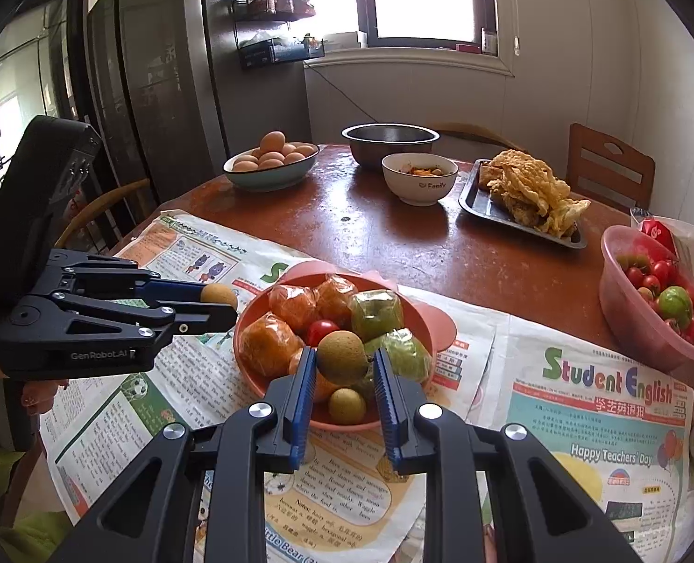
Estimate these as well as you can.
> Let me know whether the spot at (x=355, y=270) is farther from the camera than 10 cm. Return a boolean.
true
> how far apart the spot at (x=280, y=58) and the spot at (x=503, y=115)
Approximately 87.2 cm.
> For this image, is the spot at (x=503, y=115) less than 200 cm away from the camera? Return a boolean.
true
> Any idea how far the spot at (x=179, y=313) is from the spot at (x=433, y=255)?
About 26.5 cm apart.
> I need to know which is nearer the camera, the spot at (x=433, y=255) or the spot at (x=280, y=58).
The spot at (x=433, y=255), it seems.
